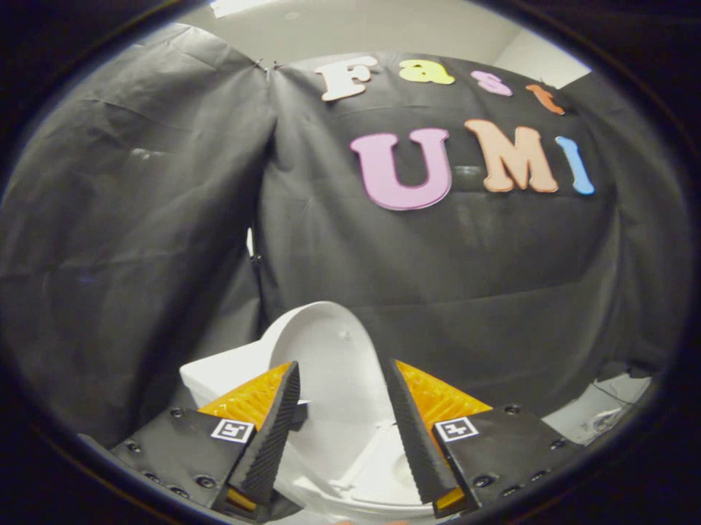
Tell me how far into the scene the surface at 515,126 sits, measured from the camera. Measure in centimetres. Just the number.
57.4

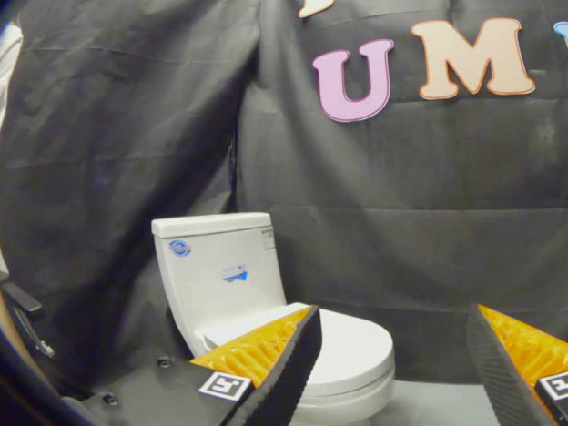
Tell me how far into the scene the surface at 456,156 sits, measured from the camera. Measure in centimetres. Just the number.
70.6

